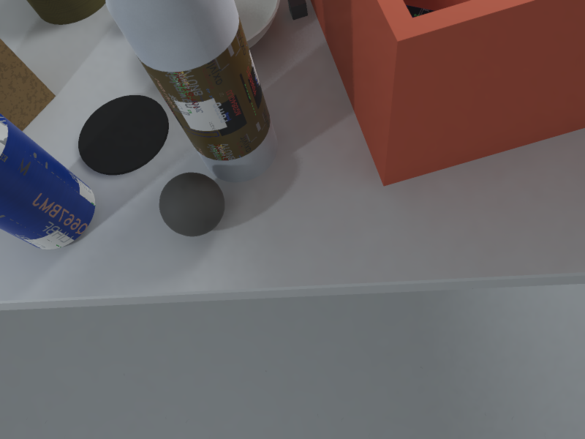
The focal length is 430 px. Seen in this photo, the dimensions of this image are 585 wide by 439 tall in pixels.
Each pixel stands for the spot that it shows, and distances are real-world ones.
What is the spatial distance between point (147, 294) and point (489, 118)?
0.322 metres

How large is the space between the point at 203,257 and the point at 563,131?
1.118ft

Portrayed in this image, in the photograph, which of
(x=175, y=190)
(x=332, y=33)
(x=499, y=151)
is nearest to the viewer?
(x=175, y=190)

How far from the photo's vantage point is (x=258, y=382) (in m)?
1.040

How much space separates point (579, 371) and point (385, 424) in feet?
1.458

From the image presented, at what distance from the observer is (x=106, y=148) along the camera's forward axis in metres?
0.453

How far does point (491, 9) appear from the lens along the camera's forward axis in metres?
0.239

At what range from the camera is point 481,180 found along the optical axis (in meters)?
0.381

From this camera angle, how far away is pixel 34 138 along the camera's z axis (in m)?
0.479

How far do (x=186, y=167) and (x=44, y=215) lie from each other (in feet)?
0.436

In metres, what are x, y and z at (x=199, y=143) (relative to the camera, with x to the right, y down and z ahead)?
(-0.078, -0.064, 0.363)

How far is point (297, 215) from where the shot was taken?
394mm

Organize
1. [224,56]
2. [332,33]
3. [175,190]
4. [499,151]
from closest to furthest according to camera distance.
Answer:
[224,56], [175,190], [499,151], [332,33]

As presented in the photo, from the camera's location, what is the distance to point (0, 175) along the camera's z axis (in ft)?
1.039

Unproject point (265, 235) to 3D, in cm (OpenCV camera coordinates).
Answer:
(-2.4, 1.4, 39.0)

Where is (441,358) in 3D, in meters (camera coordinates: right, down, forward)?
(0.346, 0.322, 1.002)

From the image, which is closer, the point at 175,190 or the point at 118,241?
the point at 175,190

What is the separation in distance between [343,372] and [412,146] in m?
0.797

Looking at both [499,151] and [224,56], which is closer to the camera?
[224,56]

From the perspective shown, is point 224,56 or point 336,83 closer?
point 224,56

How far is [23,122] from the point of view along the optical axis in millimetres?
482

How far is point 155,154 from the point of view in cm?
44.3

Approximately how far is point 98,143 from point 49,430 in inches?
37.11
